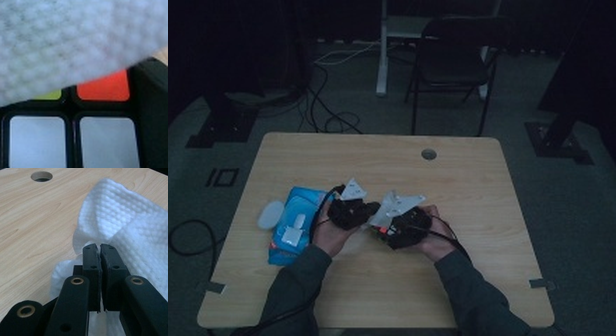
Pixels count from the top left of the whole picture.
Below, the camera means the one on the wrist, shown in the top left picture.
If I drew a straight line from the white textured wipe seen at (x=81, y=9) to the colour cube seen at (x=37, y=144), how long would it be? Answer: about 35mm
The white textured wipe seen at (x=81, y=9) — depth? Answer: about 80mm
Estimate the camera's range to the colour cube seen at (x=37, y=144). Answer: about 72mm
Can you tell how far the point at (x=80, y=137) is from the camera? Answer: about 76mm
